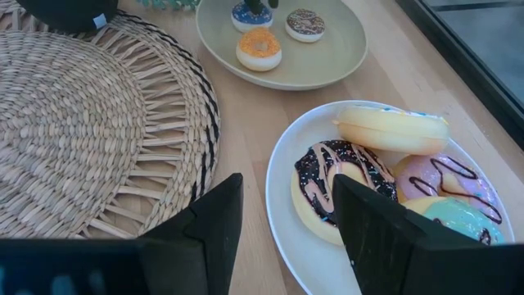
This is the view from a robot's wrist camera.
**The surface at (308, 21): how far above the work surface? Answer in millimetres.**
Its height is 18 millimetres.

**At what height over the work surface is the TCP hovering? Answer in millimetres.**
I'd estimate 105 millimetres.

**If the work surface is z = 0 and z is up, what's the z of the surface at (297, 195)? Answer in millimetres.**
Its height is 26 millimetres.

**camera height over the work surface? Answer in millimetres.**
The camera is at 207 millimetres.

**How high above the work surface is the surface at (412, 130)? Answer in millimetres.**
Its height is 67 millimetres.

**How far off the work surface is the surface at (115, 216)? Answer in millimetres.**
Its height is 0 millimetres.

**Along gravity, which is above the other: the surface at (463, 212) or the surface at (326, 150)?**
It's the surface at (463, 212).

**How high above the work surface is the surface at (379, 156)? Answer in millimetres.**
Its height is 36 millimetres.

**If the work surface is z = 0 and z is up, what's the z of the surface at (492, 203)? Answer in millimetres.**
It's 55 millimetres up.

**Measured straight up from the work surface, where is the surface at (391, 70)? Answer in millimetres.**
Its height is 0 millimetres.

